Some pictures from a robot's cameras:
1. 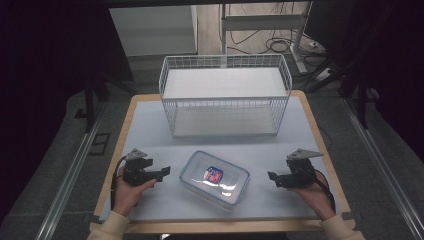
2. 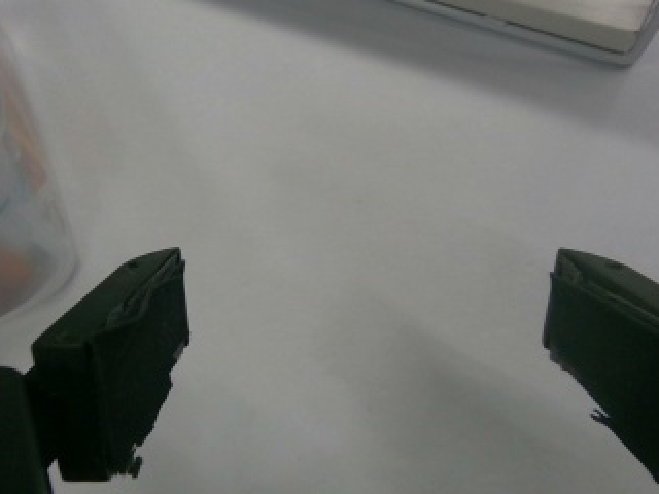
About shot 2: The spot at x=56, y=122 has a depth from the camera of eight inches.
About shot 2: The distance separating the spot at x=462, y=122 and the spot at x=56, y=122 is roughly seven inches.
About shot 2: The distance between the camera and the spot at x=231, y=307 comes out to six inches.
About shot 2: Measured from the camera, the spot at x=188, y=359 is six inches away.
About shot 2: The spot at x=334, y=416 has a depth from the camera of five inches.
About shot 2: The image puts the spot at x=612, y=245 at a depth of six inches.
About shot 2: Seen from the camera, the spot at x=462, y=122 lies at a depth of seven inches.
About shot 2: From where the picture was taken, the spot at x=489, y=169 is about seven inches away.
